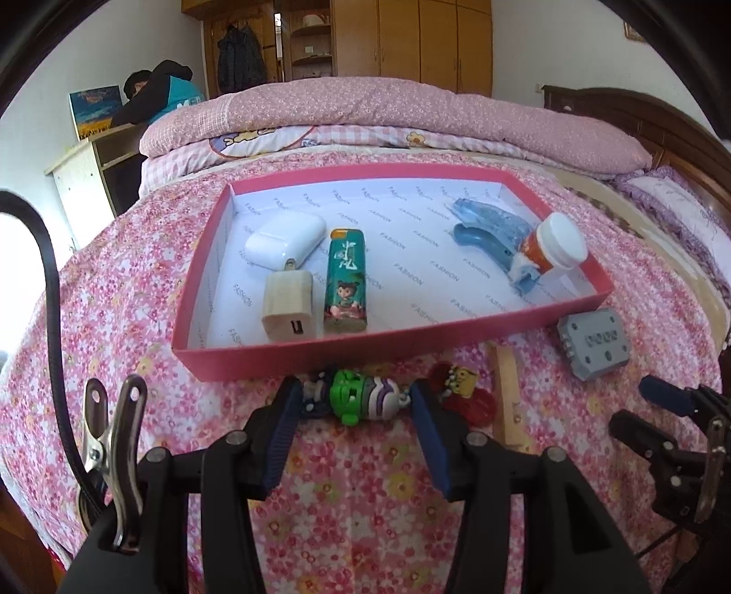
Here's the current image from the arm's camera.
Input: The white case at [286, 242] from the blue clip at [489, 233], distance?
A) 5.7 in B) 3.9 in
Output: A
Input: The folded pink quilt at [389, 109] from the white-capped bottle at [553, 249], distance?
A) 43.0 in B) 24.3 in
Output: B
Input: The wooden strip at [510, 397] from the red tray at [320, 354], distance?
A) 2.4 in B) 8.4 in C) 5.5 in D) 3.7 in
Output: D
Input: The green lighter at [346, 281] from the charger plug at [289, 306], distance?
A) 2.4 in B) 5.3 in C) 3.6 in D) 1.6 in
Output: D
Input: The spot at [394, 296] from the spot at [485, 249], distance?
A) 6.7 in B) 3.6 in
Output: B
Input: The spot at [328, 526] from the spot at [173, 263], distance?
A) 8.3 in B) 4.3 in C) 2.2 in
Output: A
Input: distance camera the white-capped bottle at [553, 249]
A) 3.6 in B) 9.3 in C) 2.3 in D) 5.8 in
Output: D
